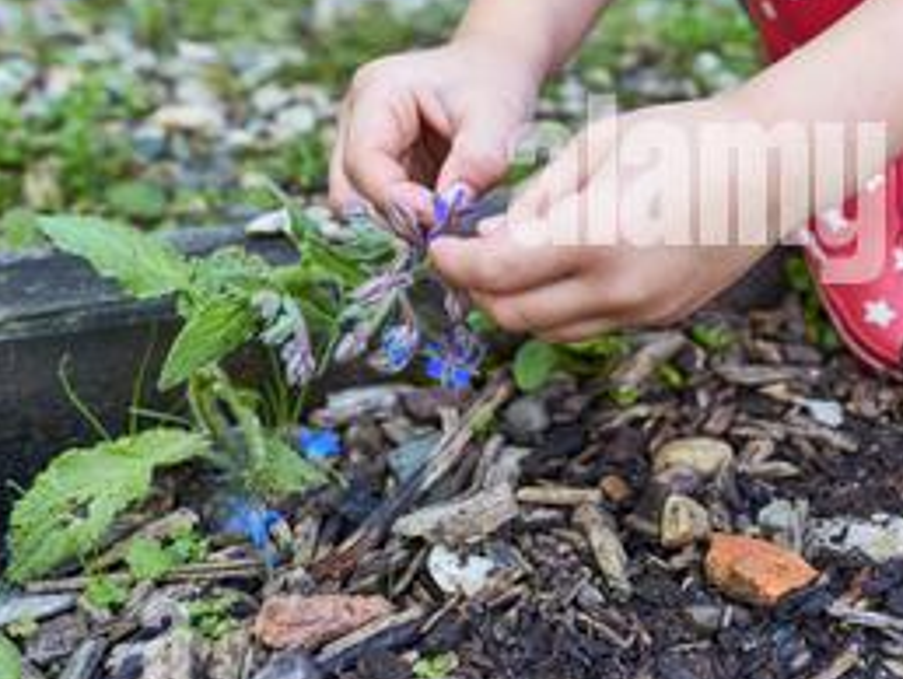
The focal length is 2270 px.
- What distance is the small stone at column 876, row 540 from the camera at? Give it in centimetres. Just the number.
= 84.5
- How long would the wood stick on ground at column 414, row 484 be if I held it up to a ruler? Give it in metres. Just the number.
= 0.100
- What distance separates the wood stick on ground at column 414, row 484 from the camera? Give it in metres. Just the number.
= 0.877
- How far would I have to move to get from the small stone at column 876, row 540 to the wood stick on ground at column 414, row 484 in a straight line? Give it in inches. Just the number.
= 7.1
